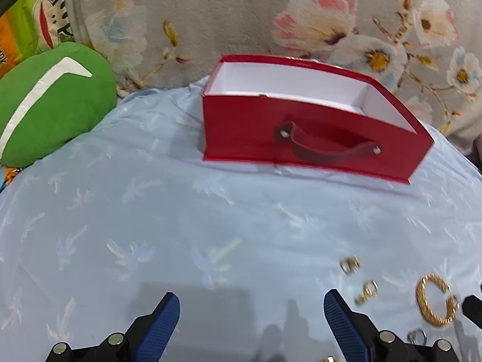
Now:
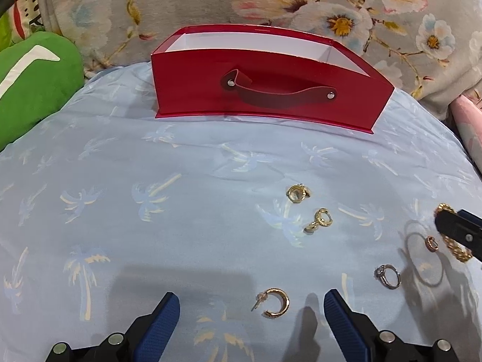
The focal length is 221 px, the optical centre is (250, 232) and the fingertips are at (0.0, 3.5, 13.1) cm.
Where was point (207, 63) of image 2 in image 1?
[261, 111]
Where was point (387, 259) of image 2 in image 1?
[418, 321]
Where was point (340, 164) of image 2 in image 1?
[383, 226]
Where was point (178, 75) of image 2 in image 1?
[230, 120]
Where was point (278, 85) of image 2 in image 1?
[328, 139]
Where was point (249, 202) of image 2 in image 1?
[308, 273]
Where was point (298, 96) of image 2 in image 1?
[348, 153]
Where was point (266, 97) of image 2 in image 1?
[319, 156]
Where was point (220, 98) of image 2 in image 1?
[270, 145]
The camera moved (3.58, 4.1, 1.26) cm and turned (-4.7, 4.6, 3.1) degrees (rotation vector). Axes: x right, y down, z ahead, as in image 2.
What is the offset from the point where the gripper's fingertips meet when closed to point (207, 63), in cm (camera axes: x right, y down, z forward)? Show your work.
Same point in image 1: (261, 111)
Lens distortion: too large to triangulate
Depth by eye ≈ 19.1 cm
Right of the camera ≈ -4.8 cm
Down from the camera ≈ -19.0 cm
From the fingertips = (right, down, depth) - fingertips = (-4.8, -19.0, 19.1) - (0.0, 3.5, 13.1) = (-4.8, -22.5, 6.0) cm
Would the fingertips close on that exact spot? no
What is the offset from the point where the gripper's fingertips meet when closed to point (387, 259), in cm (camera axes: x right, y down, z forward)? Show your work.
Same point in image 1: (418, 321)
Lens distortion: too large to triangulate
Depth by eye ≈ 15.4 cm
Right of the camera ≈ 11.2 cm
Down from the camera ≈ 2.2 cm
From the fingertips = (right, down, depth) - fingertips = (11.2, 2.2, 15.4) - (0.0, 3.5, 13.1) = (11.2, -1.3, 2.3) cm
Would the fingertips close on that exact spot? no
